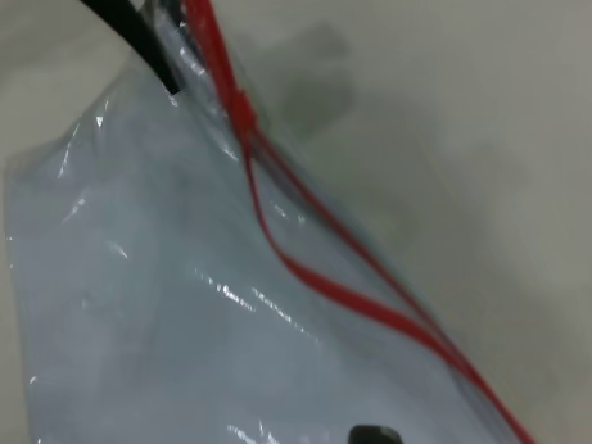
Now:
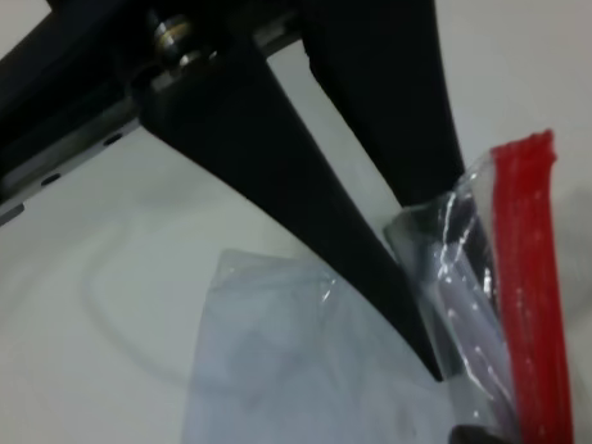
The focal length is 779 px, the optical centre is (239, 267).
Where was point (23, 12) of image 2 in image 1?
out of view
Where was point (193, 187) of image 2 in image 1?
[81, 88]
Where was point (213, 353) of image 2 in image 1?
[113, 220]
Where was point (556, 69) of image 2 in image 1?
out of view
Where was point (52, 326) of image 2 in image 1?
out of view
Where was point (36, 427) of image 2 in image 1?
out of view
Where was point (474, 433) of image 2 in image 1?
on the gripper
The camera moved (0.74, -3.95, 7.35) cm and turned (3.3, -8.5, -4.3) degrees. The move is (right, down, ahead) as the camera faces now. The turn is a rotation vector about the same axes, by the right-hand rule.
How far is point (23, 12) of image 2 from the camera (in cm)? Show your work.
In image 1: out of view, so can't triangulate
Depth ≈ 48.3 cm
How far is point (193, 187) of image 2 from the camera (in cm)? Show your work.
In image 1: (81, 88)
Lens distortion: small
With the camera's turn undone = (81, 88) rotated by (-3.3, 8.5, 4.3) degrees = (211, 131)
Parallax in y = 131 - 187 = -56 px
Pixels from centre = 131 - 267 = -136 px
Depth = (focal length × move down - pixels from centre × move ahead) / parallax = (779 × (-3.95) - (-136) × 7.35) / (-56) = (-3077.05 - (-999.6)) / (-56) = -2077.45 / (-56) = 37.1 cm
